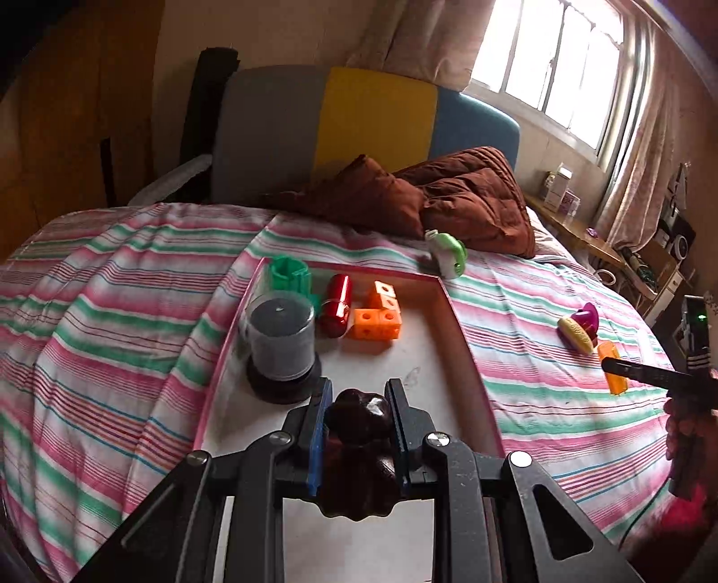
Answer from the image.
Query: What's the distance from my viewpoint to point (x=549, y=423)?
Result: Point (x=549, y=423) sits about 20.9cm away.
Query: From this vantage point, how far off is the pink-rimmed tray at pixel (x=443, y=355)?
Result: The pink-rimmed tray at pixel (x=443, y=355) sits about 24.4cm away.
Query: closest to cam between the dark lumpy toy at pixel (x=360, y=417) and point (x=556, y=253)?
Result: The dark lumpy toy at pixel (x=360, y=417) sits closer.
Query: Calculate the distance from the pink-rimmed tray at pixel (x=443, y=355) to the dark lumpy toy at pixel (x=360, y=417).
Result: I'd say 16.8cm.
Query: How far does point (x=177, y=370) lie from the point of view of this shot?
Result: About 17.5cm from the camera.
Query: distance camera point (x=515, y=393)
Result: Looks like 23.1cm.
